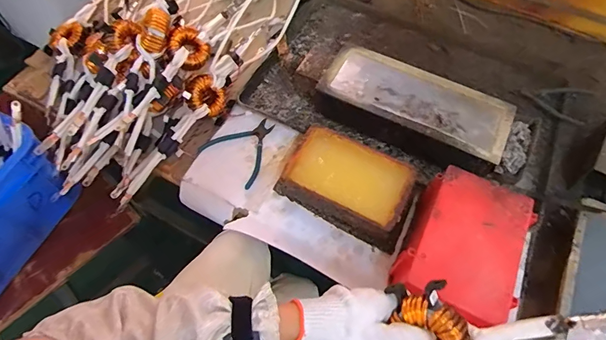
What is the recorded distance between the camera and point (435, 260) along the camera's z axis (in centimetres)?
52.4

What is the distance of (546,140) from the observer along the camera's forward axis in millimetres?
782

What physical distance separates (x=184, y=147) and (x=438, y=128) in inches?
18.99

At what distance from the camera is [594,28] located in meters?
0.95

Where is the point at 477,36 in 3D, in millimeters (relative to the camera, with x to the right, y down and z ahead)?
(416, -319, 935)

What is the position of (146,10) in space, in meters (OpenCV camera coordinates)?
(-0.282, -0.287, 0.706)

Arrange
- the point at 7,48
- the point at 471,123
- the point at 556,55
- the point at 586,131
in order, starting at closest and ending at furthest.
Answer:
the point at 471,123
the point at 586,131
the point at 556,55
the point at 7,48

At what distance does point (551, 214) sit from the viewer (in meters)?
0.72

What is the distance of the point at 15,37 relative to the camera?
171.8cm

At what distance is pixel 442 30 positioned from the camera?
3.104ft

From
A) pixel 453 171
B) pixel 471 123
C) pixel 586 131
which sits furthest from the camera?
pixel 586 131

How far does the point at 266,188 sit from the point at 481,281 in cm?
37.5

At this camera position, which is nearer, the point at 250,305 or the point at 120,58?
the point at 250,305

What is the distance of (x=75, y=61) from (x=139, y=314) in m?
0.70

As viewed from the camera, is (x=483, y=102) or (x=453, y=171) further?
(x=483, y=102)

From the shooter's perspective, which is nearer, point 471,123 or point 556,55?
point 471,123

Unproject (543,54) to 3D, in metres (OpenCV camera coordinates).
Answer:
(0.557, -0.267, 0.907)

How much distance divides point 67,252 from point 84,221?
0.07 m

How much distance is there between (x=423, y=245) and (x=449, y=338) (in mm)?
171

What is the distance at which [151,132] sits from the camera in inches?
30.60

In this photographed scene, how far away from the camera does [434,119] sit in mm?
693

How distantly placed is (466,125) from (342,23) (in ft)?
1.34

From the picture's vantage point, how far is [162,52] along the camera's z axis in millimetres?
721
